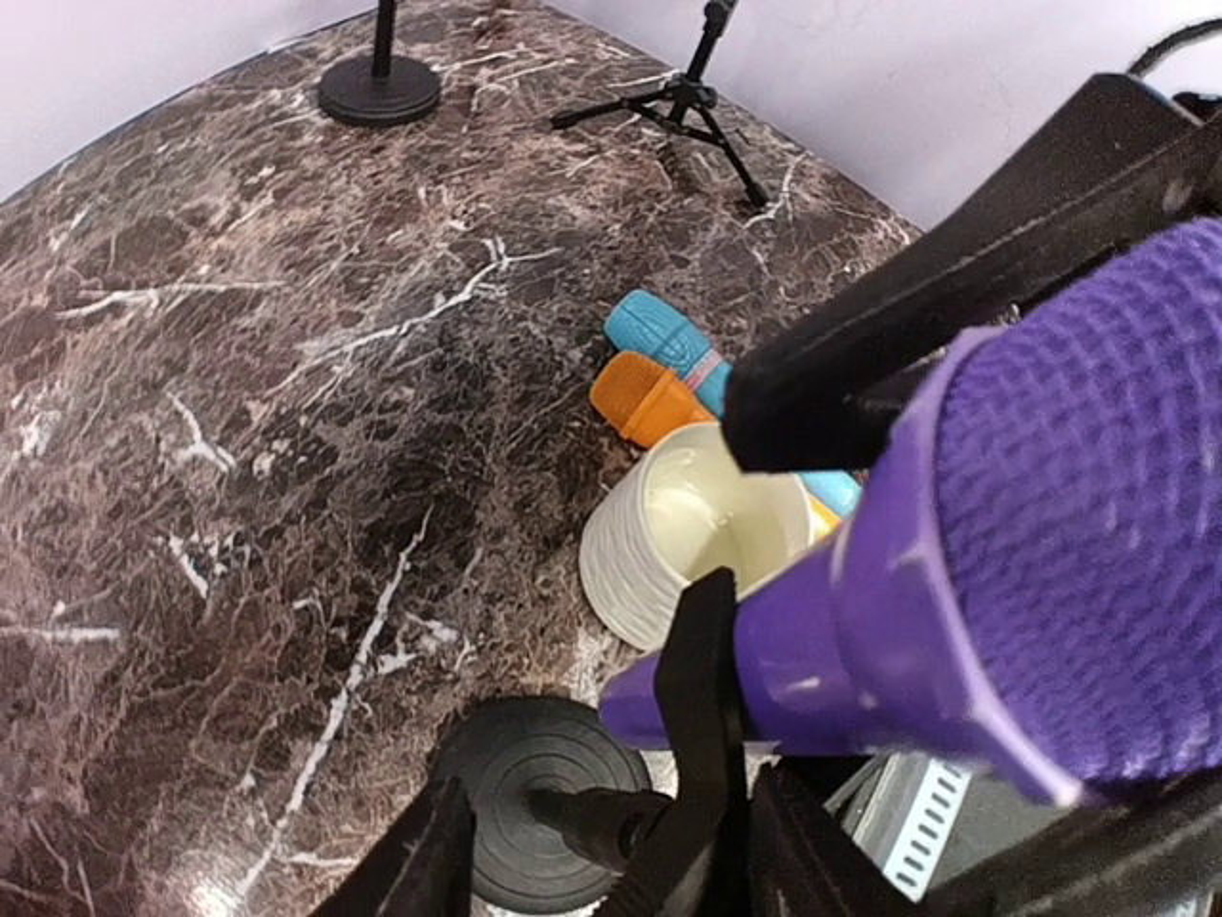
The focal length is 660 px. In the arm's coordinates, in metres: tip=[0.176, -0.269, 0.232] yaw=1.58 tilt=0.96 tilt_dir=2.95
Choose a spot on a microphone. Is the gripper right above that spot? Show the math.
Microphone: pixel (646, 325)
Spot straight below the gripper: (483, 799)
Gap right in the image ≈ 0.077 m
Gap up in the image ≈ 0.263 m
Image right, in the arm's axes = (cos(yaw), sin(yaw)) = (cos(1.58), sin(1.58)) = (-0.009, 1.000)
Image up, in the arm's axes = (-sin(yaw), cos(yaw)) = (-1.000, -0.009)
Move = gap right × image right + gap up × image up = 0.077 × (-0.009, 1.000) + 0.263 × (-1.000, -0.009) = (-0.264, 0.075) m
Target = tip + move = (0.176, -0.269) + (-0.264, 0.075) = (-0.088, -0.194) m
Distance to move = √((-0.264)² + 0.075²) = 0.274 m
Lined up (within 0.02 m)? 0.274 ≥ 0.02, so no
